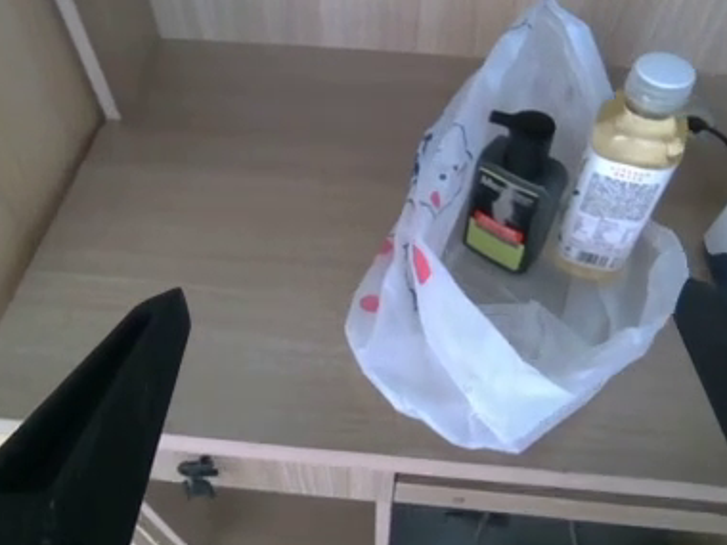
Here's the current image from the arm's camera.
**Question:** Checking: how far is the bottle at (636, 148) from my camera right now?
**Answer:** 41.7 cm

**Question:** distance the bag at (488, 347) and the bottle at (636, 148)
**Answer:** 16.9 cm

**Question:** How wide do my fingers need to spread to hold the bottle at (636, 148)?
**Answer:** 5.8 cm

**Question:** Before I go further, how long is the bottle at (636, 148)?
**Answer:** 17.4 cm

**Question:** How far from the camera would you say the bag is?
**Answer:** 38.4 cm

